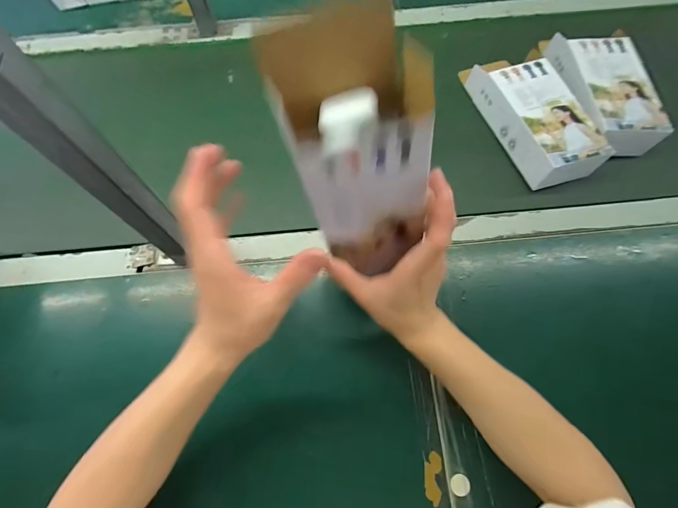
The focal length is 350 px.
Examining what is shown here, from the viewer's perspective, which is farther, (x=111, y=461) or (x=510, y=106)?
(x=510, y=106)

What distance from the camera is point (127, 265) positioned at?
47.8cm

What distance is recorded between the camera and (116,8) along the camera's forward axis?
2.241ft

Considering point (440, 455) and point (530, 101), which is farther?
point (530, 101)

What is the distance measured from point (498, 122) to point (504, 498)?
500 millimetres

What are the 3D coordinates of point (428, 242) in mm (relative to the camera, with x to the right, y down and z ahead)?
(76, -10, 296)

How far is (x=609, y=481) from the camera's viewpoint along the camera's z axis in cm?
31.5

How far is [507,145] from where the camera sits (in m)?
0.53

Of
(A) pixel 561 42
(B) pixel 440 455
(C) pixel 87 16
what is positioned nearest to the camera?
(B) pixel 440 455

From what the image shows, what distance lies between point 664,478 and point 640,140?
1.724ft

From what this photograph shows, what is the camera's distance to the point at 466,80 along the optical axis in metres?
0.58

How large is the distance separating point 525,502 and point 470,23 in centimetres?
74.7

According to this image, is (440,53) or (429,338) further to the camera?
(440,53)

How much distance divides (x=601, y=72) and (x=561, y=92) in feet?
0.22

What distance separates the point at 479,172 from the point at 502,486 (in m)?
0.43

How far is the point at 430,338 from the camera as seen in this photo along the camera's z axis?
0.34 meters

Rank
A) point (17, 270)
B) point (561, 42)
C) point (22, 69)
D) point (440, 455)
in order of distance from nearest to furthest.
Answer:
1. point (22, 69)
2. point (440, 455)
3. point (17, 270)
4. point (561, 42)

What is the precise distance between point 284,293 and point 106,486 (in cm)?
22.7

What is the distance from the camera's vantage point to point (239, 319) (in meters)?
0.26

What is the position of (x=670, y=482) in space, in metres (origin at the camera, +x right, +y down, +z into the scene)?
(0.508, 0.351, 0.532)

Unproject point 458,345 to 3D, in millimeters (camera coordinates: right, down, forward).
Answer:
(116, 90, 339)

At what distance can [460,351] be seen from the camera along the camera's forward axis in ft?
1.11

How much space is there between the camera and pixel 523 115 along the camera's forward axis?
49.4 cm
